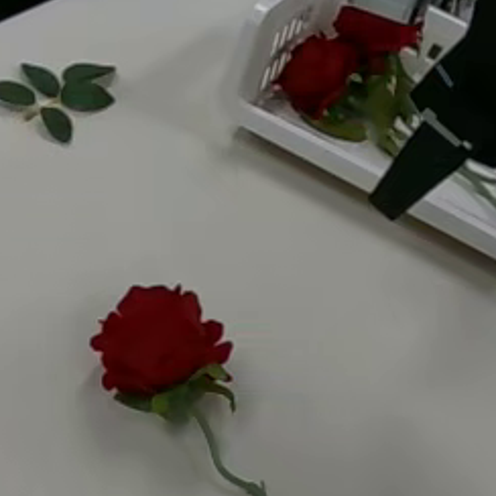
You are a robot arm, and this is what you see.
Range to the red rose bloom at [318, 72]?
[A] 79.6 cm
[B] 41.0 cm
A
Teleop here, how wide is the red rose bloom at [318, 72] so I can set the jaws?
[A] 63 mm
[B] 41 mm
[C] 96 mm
A
